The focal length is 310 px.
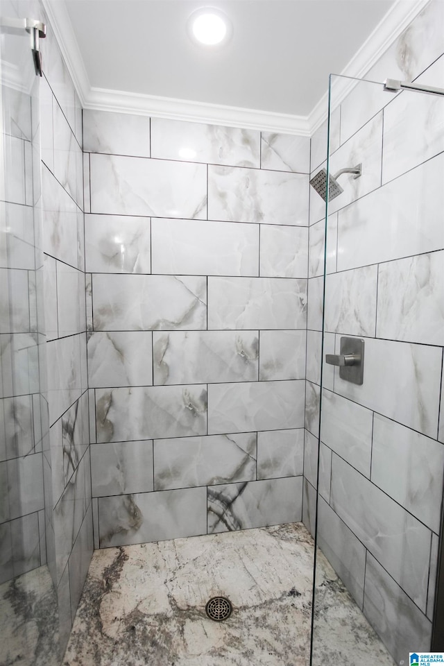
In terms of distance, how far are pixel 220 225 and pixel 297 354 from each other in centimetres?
82

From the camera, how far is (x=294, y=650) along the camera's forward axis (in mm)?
1134

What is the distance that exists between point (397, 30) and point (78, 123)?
1.29 m

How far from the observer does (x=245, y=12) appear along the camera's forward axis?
1071mm

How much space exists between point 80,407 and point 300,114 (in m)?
1.82

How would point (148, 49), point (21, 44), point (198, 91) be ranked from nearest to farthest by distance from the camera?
point (21, 44), point (148, 49), point (198, 91)

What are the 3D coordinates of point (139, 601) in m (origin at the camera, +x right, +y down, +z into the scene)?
(-0.35, 1.15, 1.32)

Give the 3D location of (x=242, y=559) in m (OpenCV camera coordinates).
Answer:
(0.10, 1.13, 1.54)

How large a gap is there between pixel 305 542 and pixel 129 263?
173 centimetres

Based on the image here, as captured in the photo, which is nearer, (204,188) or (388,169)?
(388,169)

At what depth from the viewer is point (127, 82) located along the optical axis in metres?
1.39

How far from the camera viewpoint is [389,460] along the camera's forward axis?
0.86m

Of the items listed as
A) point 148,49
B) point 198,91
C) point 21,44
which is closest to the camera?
point 21,44

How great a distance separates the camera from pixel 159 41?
3.89ft

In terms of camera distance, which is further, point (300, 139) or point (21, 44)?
point (300, 139)

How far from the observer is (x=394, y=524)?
87 centimetres

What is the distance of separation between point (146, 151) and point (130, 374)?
43.2 inches

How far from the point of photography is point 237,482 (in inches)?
67.3

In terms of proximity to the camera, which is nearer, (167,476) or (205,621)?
(205,621)

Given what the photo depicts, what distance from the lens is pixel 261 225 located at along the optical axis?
5.39 ft

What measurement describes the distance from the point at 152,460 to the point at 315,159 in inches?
70.8

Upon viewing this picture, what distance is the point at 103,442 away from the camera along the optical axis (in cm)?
156

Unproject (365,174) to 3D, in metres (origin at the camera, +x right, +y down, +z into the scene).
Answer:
(0.39, -0.43, 0.83)
